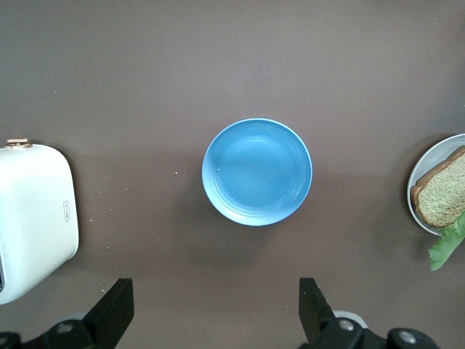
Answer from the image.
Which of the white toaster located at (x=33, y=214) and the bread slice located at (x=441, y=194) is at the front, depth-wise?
white toaster

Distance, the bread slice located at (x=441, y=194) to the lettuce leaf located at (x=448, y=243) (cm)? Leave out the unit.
9.1

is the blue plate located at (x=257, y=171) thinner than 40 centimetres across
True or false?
true

